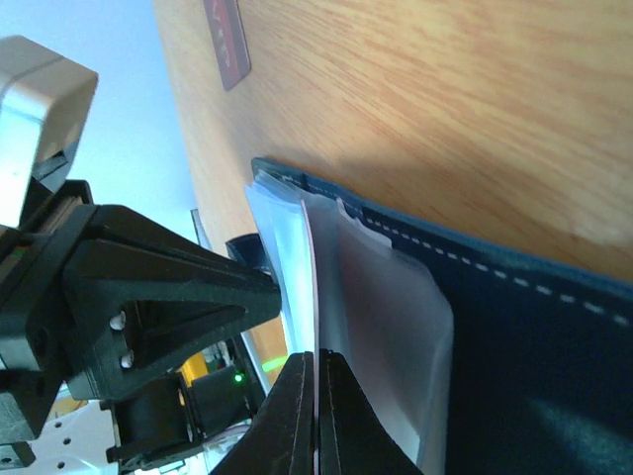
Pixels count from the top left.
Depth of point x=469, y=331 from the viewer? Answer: The camera's distance to point x=469, y=331 comes out to 72 millimeters.
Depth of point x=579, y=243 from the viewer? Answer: The camera's distance to point x=579, y=243 comes out to 48 millimeters.
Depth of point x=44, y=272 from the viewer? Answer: The camera's distance to point x=44, y=272 comes out to 121 millimeters.
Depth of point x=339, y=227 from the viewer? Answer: The camera's distance to point x=339, y=227 comes out to 108 millimeters.
